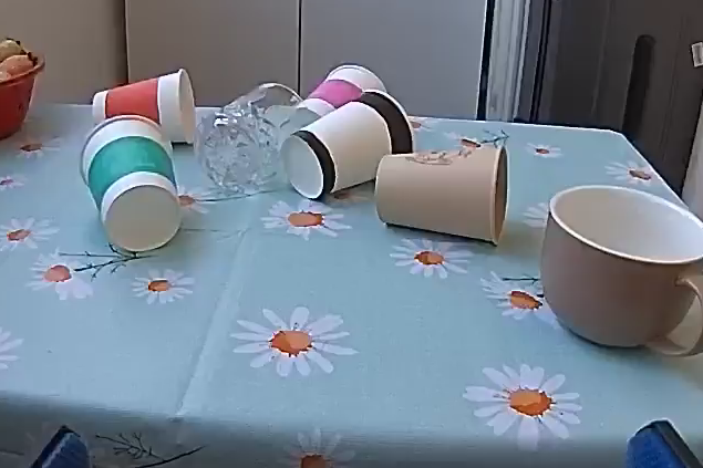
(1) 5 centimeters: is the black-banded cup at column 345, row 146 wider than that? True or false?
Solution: true
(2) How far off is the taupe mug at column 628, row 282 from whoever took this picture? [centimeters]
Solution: 34.3 centimeters
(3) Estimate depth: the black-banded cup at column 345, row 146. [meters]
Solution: 0.535 meters
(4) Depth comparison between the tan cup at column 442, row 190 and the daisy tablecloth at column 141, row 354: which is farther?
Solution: the tan cup
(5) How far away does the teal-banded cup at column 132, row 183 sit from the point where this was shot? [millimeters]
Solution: 438 millimeters
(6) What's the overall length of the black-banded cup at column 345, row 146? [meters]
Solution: 0.110 meters
